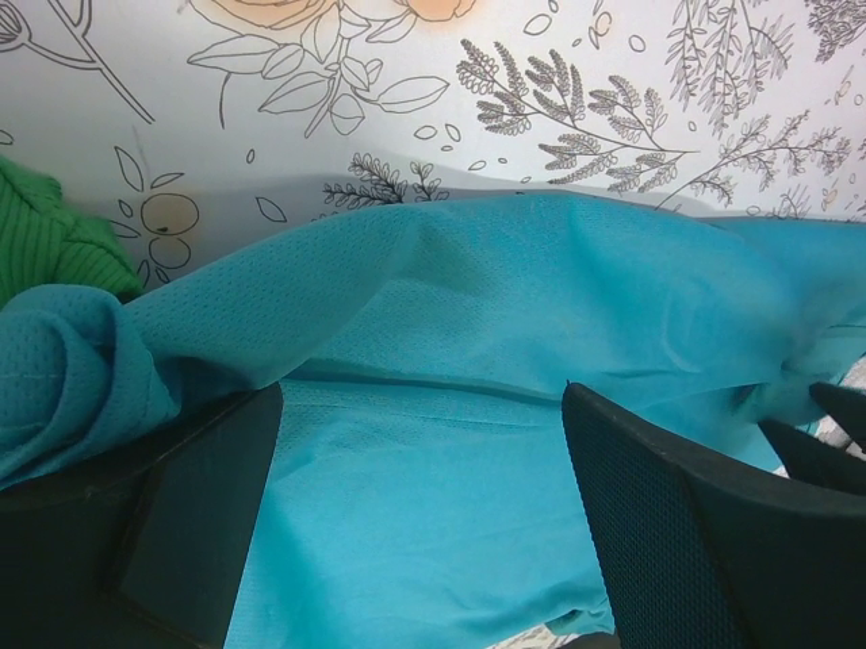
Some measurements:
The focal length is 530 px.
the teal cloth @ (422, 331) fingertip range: 3 cm
